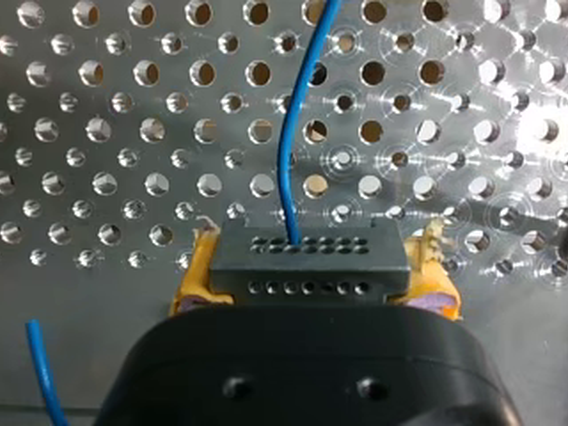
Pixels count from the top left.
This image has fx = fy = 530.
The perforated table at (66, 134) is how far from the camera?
Maybe 203 mm.
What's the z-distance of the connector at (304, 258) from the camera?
The camera is 116 mm from the connector at (304, 258).
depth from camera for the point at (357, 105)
Around 188 mm.
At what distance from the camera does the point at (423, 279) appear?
Somewhere near 117 mm.
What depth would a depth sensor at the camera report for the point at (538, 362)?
It's 204 mm away.
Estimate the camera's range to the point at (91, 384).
About 229 mm.
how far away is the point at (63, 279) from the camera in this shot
It's 218 mm away.
